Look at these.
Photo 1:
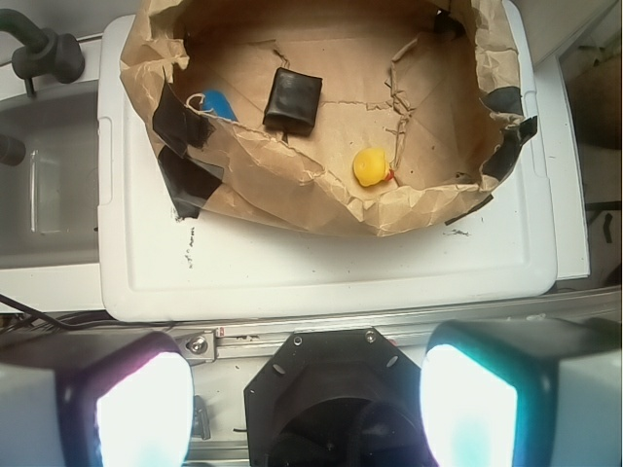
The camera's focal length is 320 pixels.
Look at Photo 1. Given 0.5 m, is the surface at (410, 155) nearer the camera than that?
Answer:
Yes
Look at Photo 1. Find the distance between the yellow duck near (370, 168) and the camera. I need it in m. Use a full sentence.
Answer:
The estimated depth of the yellow duck near (370, 168) from the camera is 0.284 m.
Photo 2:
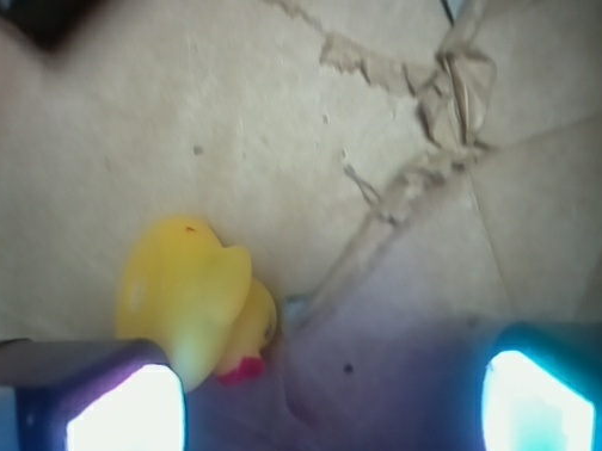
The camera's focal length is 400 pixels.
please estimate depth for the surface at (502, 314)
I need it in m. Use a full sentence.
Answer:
The surface at (502, 314) has a depth from the camera of 0.096 m.
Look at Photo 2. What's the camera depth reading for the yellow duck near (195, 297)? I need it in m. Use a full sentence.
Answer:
The yellow duck near (195, 297) sits 0.085 m from the camera.
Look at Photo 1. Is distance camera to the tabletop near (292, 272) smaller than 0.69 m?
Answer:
Yes
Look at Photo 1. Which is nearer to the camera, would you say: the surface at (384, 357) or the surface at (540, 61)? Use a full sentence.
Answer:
For the surface at (384, 357) versus the surface at (540, 61), closer to the camera is the surface at (384, 357).
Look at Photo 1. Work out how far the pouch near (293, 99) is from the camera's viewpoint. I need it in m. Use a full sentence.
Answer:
The range from the camera to the pouch near (293, 99) is 0.280 m.
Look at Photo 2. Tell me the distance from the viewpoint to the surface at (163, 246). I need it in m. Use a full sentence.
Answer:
The surface at (163, 246) sits 0.088 m from the camera.
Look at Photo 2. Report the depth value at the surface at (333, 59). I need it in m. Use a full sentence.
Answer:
From the lens, the surface at (333, 59) is about 0.104 m away.
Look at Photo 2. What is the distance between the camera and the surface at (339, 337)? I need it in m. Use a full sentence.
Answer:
The distance from the camera to the surface at (339, 337) is 0.098 m.
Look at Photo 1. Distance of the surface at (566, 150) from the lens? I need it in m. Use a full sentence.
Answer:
The picture puts the surface at (566, 150) at a depth of 0.302 m.
